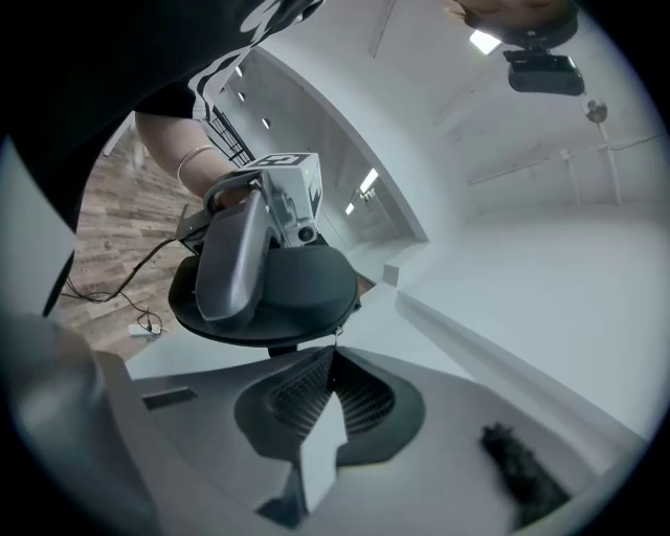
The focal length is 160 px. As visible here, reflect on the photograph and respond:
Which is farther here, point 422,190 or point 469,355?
point 422,190

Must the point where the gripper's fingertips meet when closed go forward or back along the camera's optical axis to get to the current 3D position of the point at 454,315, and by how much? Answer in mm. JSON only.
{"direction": "forward", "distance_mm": 794}

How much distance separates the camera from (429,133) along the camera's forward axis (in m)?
1.522

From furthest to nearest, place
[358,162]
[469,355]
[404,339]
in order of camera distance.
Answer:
[358,162], [404,339], [469,355]

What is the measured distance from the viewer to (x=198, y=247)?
0.131 m

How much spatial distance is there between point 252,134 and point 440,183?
5317mm

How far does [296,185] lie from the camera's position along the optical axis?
14.4 cm

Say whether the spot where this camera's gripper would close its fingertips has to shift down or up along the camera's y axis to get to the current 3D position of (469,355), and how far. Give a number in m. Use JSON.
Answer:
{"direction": "down", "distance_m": 0.486}

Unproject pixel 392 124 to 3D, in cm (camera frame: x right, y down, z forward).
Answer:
(67.8, -170.1, 146.1)

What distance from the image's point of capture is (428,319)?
1.194 meters

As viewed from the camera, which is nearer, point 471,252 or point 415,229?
point 471,252

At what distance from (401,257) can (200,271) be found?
2004 mm

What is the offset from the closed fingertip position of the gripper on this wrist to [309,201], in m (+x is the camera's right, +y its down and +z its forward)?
(-0.021, -0.121, 0.053)

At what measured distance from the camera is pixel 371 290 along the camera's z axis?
2031 millimetres

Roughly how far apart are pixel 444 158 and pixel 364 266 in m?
2.477

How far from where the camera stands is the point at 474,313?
789mm

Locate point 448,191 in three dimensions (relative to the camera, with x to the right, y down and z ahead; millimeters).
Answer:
(1448, -954, 1662)

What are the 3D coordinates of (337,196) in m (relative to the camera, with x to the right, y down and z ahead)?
(0.074, -2.610, 5.678)

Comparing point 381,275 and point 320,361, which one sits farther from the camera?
point 381,275

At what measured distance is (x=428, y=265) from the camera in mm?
1707

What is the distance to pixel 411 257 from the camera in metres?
1.707

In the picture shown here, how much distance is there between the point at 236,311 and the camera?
74 mm

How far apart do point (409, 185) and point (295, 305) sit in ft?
6.436

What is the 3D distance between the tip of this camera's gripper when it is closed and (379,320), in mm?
1714

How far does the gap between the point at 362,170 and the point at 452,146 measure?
236.9 cm

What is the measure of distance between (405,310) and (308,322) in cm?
164.9

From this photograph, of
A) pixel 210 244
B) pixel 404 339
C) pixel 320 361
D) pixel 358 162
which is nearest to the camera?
pixel 320 361
